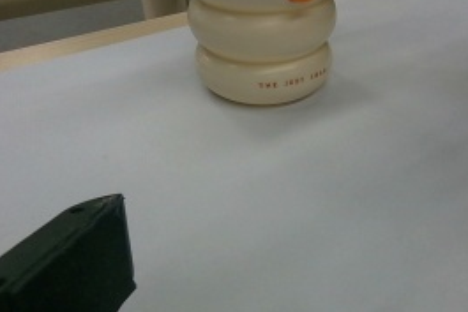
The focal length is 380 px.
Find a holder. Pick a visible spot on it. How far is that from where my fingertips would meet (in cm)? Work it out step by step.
Where the fingertips would meet: at (318, 203), depth ≈ 11.4 cm
Holder: at (265, 46), depth ≈ 24.3 cm
Forward = object depth − fingertip depth = 24.3 − 11.4 = 12.9 cm
Right of the fingertips ≈ -2.2 cm
Down from the fingertips ≈ -9.1 cm
Total distance = √(forward² + right² + down²) = √(12.9² + (-2.2)² + (-9.1)²) = 15.9 cm
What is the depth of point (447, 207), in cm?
20.9
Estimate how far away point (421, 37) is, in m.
0.37
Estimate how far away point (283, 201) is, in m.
0.21
